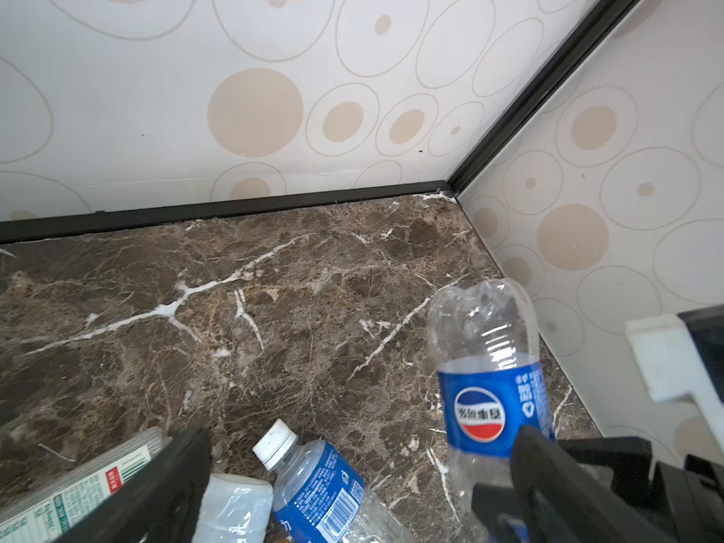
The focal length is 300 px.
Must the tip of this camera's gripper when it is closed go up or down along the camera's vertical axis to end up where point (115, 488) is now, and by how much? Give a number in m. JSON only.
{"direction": "down", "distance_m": 0.074}

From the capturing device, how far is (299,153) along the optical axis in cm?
40.7

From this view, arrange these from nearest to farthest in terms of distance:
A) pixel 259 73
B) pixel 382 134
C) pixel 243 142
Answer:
pixel 259 73
pixel 243 142
pixel 382 134

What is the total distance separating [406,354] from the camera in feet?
1.270

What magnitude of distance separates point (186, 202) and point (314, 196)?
17.3 centimetres

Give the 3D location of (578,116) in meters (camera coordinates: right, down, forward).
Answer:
(0.333, -0.223, 0.471)

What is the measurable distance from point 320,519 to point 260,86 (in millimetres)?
365

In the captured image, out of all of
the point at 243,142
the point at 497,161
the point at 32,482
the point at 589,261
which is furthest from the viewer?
the point at 497,161

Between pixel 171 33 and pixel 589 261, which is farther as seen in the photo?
pixel 589 261

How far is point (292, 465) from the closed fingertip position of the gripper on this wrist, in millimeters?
183

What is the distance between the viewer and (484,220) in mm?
631

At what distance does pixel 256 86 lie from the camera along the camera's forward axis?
30.6 centimetres

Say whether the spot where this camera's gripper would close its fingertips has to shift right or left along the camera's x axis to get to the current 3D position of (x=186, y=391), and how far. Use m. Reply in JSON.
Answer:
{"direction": "left", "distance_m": 0.158}

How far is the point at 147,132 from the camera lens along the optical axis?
0.969 ft

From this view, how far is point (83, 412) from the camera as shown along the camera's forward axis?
0.239 metres

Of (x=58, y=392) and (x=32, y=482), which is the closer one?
(x=32, y=482)

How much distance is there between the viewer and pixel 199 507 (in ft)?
0.290

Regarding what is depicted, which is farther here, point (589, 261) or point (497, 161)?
point (497, 161)

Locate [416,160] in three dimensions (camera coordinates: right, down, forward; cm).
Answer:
(9.8, -18.5, 54.3)

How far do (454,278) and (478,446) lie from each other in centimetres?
34.1

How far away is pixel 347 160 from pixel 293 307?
9.11 inches

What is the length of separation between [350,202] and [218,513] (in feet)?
1.289

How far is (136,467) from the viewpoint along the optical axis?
0.631 feet

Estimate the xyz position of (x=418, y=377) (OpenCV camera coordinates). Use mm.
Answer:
(71, 124, 380)

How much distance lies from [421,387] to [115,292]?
0.340 meters

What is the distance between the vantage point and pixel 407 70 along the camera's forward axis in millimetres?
373

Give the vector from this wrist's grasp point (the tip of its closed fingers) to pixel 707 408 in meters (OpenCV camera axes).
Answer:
(0.134, -0.001, 0.022)
